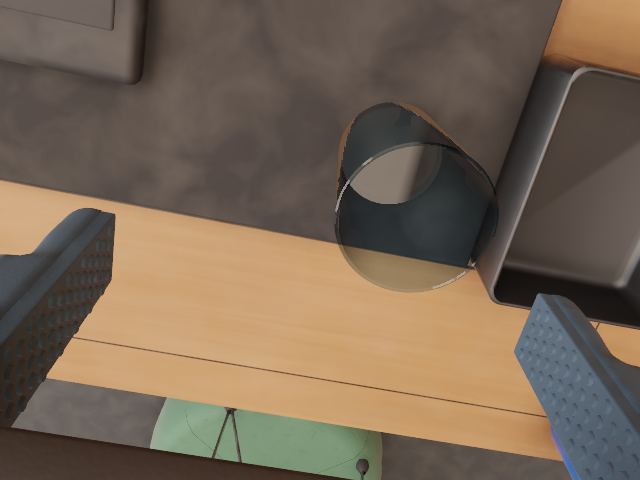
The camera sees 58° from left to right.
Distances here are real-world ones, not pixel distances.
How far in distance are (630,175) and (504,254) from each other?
11.3cm

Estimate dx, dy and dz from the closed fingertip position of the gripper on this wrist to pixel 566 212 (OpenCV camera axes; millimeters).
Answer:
(167, -31, 240)

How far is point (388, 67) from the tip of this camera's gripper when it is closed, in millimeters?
226

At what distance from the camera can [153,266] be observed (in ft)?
1.357

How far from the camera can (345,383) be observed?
1.504ft

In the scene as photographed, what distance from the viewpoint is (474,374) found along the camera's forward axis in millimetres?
455

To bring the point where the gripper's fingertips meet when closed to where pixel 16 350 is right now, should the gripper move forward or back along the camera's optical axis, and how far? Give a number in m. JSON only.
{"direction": "back", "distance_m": 0.055}

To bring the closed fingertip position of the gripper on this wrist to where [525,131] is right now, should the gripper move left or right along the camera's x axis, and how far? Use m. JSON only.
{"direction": "right", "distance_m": 0.124}

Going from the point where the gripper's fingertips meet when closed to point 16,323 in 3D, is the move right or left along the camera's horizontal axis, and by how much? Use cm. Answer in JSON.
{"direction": "left", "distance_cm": 5.3}

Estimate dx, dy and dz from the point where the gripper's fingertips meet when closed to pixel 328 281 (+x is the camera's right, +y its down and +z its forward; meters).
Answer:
(0.005, 0.018, 0.267)

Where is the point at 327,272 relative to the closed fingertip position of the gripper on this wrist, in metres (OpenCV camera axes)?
(0.004, 0.011, 0.263)

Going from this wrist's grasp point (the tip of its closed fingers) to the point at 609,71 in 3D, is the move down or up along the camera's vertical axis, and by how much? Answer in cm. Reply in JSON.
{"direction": "up", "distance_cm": 10.1}

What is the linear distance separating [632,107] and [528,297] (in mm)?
136

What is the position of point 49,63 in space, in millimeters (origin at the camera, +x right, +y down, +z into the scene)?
(-154, -100, 325)

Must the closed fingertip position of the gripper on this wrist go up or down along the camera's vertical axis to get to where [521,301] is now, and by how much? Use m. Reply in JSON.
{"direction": "down", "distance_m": 0.027}

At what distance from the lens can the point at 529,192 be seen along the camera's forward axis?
331 mm

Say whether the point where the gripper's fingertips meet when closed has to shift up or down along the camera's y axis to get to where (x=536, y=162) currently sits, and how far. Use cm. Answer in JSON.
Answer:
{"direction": "up", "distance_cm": 5.6}

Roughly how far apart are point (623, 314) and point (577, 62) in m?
0.173

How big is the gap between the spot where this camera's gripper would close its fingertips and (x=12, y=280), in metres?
0.075

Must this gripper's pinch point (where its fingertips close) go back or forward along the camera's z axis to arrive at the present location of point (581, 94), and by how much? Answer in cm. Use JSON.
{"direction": "forward", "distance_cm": 20.6}
